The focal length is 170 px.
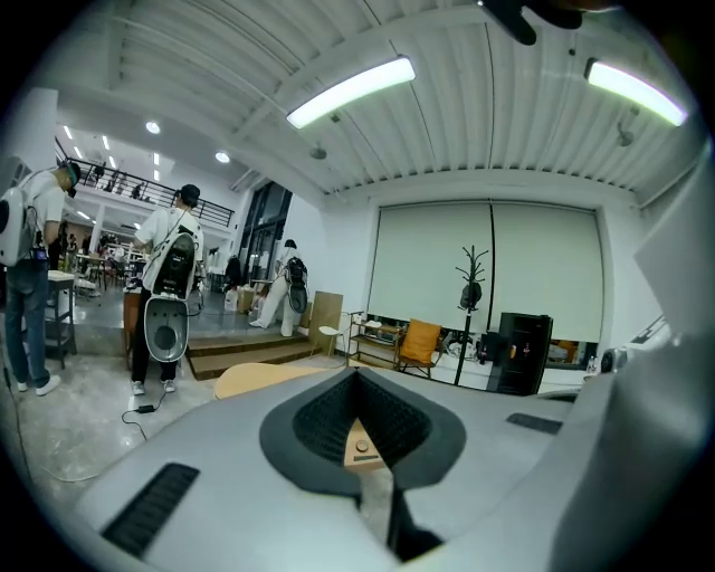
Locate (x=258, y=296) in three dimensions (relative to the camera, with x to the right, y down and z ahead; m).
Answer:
(-2.005, 0.211, 3.192)

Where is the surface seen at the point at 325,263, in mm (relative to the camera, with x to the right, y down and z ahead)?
(-561, -422, 3029)

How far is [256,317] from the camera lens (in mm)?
2961

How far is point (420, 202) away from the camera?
249.2cm

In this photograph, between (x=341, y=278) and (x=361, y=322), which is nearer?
(x=361, y=322)

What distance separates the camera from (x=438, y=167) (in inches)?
77.68

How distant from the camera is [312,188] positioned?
2831 millimetres

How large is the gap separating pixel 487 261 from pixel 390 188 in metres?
1.799

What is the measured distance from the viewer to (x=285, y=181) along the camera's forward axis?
2356 mm

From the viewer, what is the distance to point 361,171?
7.789ft

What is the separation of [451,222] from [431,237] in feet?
1.220

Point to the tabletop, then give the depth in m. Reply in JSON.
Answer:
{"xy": [251, 380], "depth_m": 0.823}

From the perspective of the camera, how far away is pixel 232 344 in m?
1.759

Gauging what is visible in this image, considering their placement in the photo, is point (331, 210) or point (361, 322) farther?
point (331, 210)

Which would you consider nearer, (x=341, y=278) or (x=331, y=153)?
(x=331, y=153)

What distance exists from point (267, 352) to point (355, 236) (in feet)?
7.255

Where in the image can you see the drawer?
[361, 442]

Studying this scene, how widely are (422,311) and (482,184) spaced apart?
194.4 centimetres

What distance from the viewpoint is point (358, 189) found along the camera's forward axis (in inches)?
108.50
